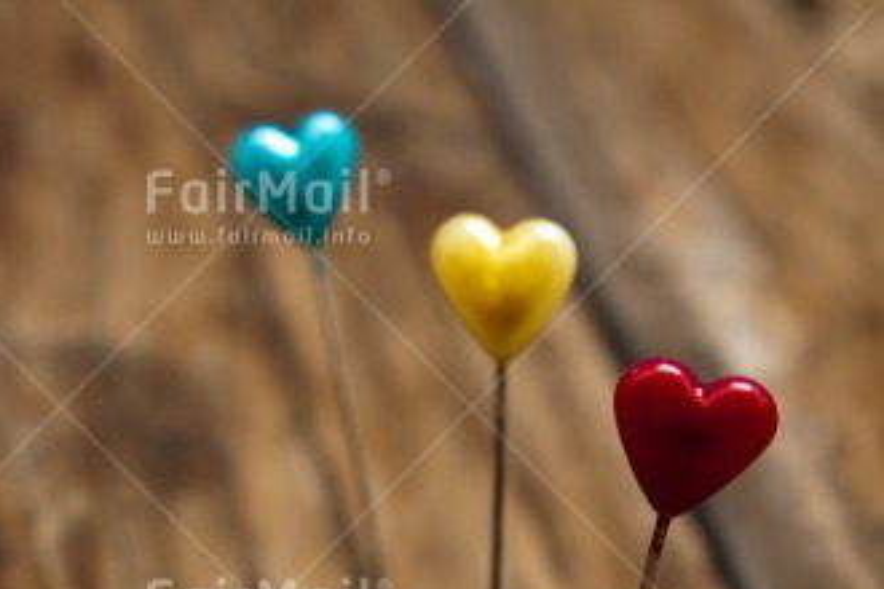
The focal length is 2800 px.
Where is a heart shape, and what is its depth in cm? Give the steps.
Location: (689, 432)
Endpoints: (620, 429), (775, 432)
Apparent span = √((775 - 620)² + (432 - 429)²) = 155 px
Physical span ≈ 1.0 cm
Depth = focal length × physical span / apparent span = 2800 × 1.0 / 155 = 18.1 cm
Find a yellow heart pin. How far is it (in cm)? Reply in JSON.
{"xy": [504, 279], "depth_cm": 19.0}
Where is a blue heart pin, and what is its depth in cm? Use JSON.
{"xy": [298, 172], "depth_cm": 19.8}
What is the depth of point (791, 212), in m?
0.28
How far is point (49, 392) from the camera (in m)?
0.26
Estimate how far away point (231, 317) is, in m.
0.27
